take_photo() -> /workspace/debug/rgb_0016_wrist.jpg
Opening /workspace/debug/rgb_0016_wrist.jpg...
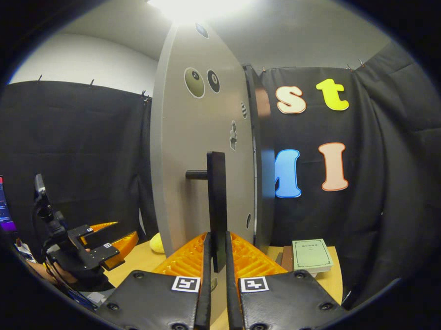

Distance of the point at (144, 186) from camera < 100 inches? Yes
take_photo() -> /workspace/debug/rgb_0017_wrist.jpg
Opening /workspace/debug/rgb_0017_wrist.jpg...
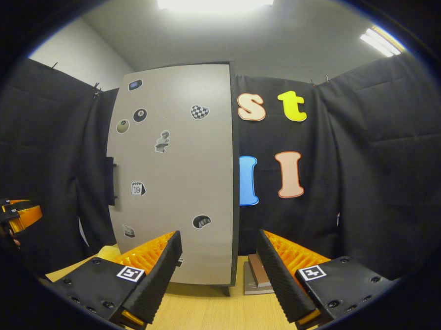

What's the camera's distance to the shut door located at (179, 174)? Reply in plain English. From the look of it, the shut door located at (179, 174) is 14 inches from the camera.
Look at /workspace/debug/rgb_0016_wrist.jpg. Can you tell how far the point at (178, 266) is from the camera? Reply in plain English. In camera coordinates, the point at (178, 266) has a depth of 3 inches.
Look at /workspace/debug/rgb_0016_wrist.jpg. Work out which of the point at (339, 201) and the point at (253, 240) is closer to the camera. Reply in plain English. In the depth comparison of the point at (339, 201) and the point at (253, 240), the closer one is the point at (253, 240).
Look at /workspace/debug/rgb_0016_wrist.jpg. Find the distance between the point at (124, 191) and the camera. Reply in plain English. Relative to the camera, the point at (124, 191) sits at a depth of 40 inches.
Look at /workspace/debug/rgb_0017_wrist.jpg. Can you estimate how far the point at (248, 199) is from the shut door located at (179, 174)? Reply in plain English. Going straight from the shut door located at (179, 174) to the point at (248, 199) covers 21 inches.
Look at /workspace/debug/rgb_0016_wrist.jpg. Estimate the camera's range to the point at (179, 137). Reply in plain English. The distance from the camera to the point at (179, 137) is 5 inches.
